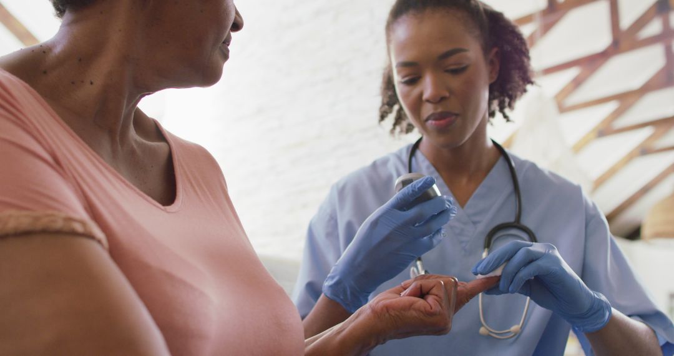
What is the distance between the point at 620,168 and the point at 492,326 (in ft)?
19.1

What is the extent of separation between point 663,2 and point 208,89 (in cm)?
335

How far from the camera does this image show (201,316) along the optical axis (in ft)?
1.95

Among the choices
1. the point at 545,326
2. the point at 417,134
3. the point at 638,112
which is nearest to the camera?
the point at 545,326

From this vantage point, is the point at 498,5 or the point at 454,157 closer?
the point at 454,157

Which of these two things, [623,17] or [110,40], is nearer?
[110,40]

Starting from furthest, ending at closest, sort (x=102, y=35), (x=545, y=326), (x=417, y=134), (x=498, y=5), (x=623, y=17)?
(x=623, y=17), (x=498, y=5), (x=417, y=134), (x=545, y=326), (x=102, y=35)

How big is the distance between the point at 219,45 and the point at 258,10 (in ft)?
7.04

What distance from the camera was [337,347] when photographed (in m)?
0.81

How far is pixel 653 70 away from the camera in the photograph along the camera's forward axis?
5.20 m

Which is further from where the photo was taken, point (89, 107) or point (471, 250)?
point (471, 250)

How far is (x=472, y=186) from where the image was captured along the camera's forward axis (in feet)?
4.12

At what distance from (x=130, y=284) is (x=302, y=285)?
0.69 meters

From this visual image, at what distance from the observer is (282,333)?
2.33 ft

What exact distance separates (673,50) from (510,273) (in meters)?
4.74

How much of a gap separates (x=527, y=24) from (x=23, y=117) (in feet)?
13.6

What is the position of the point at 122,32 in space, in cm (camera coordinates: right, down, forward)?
(-21, -14, 64)

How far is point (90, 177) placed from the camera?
0.57m

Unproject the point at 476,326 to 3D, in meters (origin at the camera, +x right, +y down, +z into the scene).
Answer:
(0.24, 0.25, 1.09)

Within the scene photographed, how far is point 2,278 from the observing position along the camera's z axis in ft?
1.40

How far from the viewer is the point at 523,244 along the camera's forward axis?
0.97 m

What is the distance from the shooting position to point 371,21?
244cm

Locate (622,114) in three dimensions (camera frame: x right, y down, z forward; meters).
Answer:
(2.50, -0.56, 5.61)
